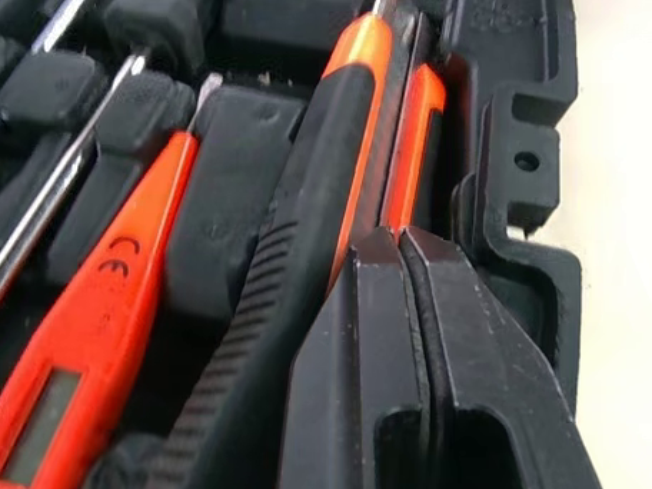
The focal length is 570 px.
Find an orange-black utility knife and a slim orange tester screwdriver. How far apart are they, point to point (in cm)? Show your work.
Orange-black utility knife: at (323, 159), depth ≈ 10.5 cm
Slim orange tester screwdriver: at (79, 362), depth ≈ 9.2 cm
Offset across the image ≈ 5.2 cm
Depth offset = 10.5 - 9.2 = 1.3 cm
Total distance = √(offset across the image² + depth offset²) = √(5.2² + 1.3²) = 5.4 cm
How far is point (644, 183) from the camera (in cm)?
14.6
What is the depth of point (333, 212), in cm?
10.0
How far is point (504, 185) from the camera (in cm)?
10.6
